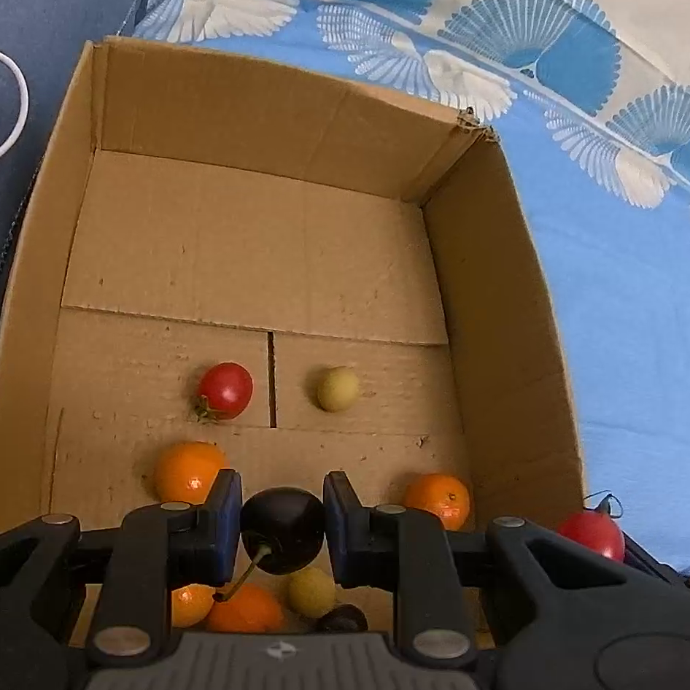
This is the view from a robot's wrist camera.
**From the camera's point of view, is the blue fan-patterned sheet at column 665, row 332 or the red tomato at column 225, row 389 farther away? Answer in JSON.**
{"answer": "blue fan-patterned sheet"}

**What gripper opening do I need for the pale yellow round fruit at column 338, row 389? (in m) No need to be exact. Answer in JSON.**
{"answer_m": 0.03}

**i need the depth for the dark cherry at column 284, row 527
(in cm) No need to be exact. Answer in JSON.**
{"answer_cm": 13}

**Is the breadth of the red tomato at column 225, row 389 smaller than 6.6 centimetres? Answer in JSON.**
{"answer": true}

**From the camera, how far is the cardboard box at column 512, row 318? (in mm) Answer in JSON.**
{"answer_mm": 323}

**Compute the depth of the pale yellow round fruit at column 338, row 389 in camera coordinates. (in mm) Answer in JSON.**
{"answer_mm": 328}

